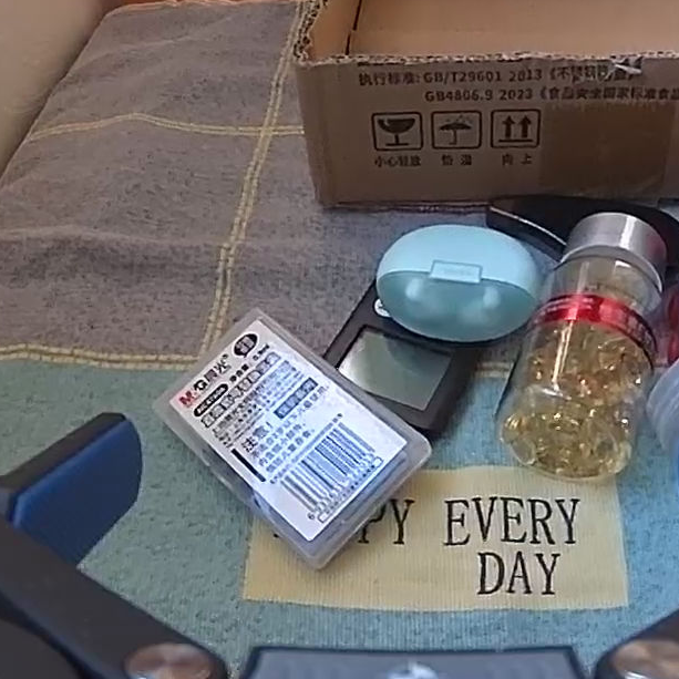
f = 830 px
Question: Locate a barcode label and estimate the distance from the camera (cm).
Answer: (291,436), 26.3 centimetres

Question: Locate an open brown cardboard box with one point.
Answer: (588,115)

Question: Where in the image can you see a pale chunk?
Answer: not visible

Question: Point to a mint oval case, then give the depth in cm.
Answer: (458,281), 29.0 centimetres

